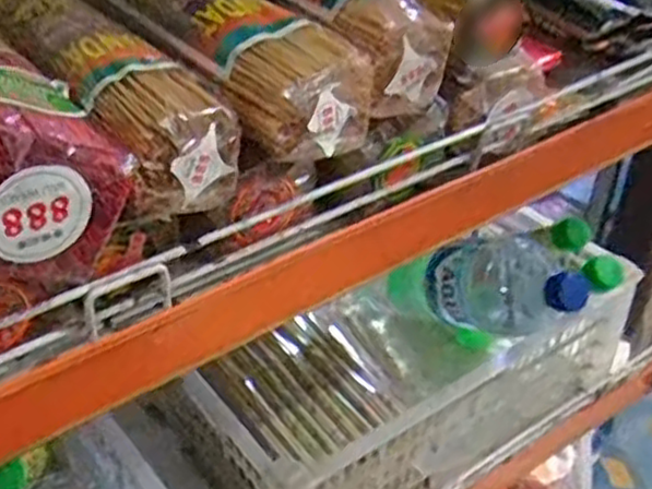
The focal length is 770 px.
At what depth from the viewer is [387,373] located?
30.01 inches

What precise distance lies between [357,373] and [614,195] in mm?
1337

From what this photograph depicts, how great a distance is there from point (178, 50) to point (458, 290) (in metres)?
0.397

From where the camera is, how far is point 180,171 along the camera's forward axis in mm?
314

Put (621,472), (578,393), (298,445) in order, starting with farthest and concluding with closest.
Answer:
1. (621,472)
2. (578,393)
3. (298,445)

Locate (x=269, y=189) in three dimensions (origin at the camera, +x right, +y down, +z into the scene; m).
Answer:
(-0.028, -0.027, 0.380)

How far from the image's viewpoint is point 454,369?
82.0 centimetres

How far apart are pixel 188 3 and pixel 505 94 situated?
0.622 feet

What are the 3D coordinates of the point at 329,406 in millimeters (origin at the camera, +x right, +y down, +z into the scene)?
(2, 133, 634)

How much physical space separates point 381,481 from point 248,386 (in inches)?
5.20

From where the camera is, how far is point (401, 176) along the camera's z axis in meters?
0.424

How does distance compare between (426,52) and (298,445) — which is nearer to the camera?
(426,52)

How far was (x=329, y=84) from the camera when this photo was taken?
0.331m

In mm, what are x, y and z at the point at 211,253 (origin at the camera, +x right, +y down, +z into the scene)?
(-59, 5, 388)

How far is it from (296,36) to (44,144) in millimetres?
132

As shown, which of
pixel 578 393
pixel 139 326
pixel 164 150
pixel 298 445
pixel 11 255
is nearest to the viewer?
pixel 11 255

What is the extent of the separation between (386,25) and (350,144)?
0.194 ft

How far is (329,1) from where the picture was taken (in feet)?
1.245

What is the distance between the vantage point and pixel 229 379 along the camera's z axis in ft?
2.119

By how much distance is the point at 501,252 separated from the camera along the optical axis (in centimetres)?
67.7

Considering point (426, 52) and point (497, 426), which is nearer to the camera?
point (426, 52)

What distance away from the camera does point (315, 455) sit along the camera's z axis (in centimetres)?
59.4

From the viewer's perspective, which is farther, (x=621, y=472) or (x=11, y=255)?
(x=621, y=472)
